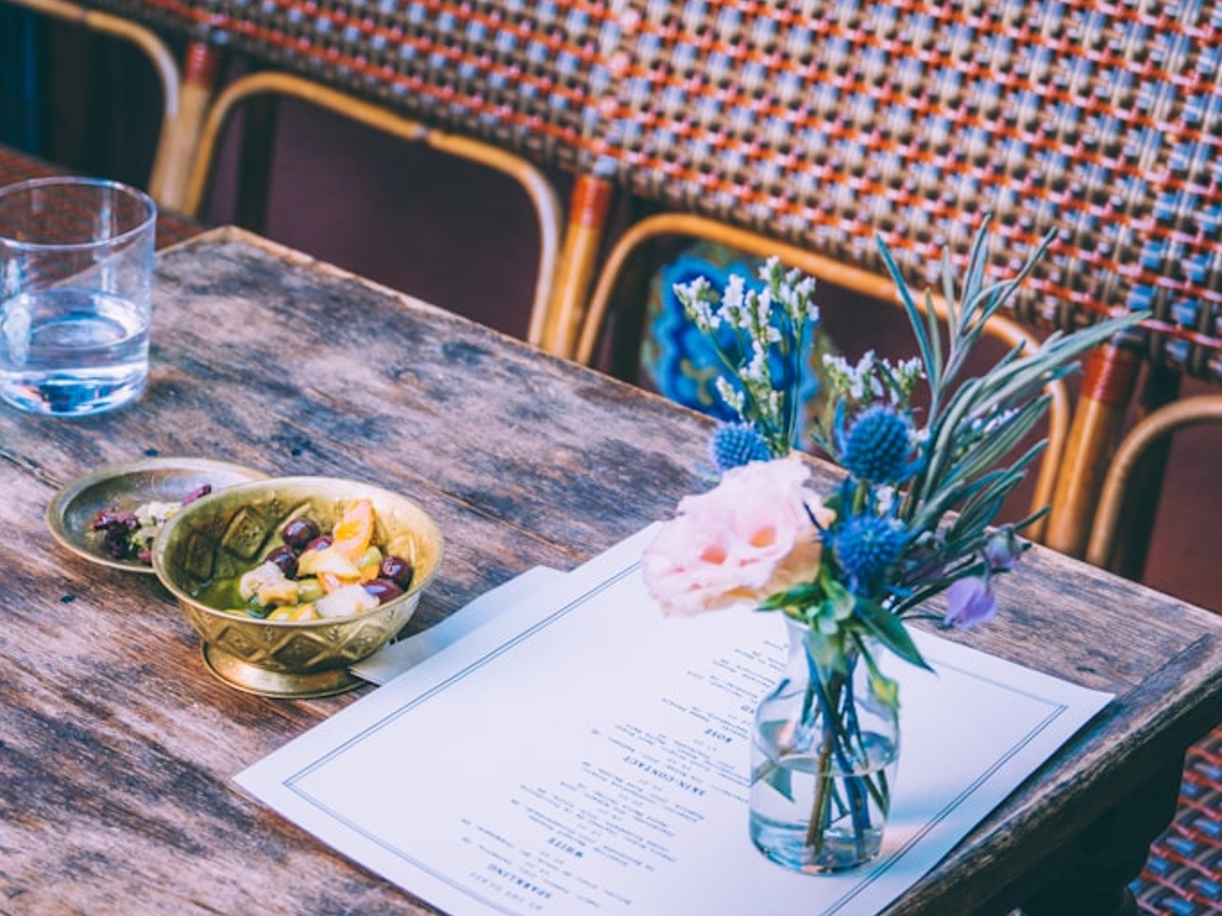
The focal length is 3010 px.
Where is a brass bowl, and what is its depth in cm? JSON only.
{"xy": [246, 546], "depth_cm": 130.4}
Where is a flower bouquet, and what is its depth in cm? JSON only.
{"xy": [852, 525], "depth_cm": 106.2}
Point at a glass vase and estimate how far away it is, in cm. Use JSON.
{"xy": [822, 763], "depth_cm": 113.4}
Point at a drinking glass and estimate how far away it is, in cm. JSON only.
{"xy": [67, 292], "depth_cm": 148.8}
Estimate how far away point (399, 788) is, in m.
1.19
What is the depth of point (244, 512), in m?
1.31
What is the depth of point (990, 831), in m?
1.18
